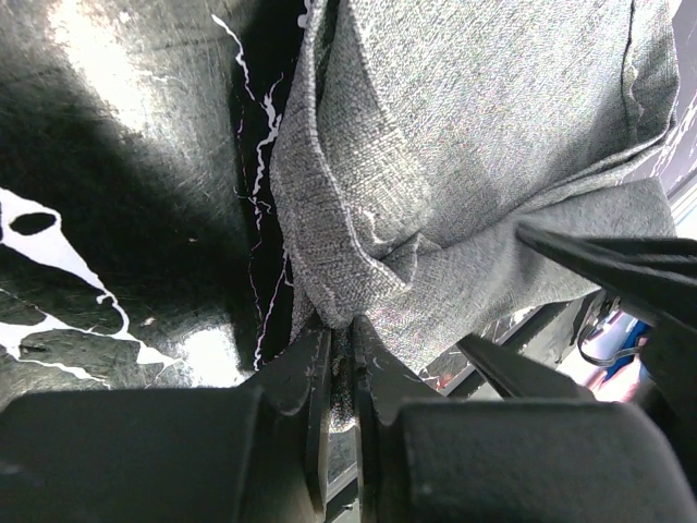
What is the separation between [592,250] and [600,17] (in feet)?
0.359

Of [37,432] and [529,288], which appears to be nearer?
[37,432]

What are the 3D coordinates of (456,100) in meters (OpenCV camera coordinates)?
(0.038, -0.059, 0.152)

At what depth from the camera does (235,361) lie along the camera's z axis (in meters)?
0.141

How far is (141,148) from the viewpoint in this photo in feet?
0.299

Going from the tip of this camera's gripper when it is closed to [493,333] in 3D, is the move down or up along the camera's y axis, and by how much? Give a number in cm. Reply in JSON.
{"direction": "down", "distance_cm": 2.9}

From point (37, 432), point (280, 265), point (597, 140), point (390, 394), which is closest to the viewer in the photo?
point (37, 432)

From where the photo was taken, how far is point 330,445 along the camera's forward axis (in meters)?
0.215

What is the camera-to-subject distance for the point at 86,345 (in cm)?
10.4

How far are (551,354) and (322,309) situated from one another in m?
0.380

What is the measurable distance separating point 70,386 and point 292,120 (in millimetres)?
87

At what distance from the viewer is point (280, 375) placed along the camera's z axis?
87 mm

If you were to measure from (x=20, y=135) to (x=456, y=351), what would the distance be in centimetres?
24.2

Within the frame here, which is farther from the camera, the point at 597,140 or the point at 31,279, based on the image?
the point at 597,140

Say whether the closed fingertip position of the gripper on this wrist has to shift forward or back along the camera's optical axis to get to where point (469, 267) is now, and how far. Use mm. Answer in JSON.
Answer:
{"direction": "forward", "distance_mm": 29}

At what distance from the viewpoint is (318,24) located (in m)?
0.102

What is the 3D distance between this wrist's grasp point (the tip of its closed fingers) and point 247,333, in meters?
0.033

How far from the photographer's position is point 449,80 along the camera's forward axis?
144 millimetres

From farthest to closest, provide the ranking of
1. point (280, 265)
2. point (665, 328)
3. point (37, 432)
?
1. point (665, 328)
2. point (280, 265)
3. point (37, 432)

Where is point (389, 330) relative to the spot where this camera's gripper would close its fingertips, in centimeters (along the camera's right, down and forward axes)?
(1.7, 0.6, 1.4)

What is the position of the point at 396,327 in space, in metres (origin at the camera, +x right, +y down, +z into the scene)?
(0.018, 0.024, 0.164)

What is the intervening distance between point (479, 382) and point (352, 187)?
24.8 centimetres

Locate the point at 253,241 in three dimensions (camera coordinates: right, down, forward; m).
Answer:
(-0.028, -0.007, 0.123)

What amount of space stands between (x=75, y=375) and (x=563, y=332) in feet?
1.418

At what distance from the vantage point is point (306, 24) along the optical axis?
0.101m

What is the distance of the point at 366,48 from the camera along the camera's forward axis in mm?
116

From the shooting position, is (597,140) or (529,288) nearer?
(529,288)
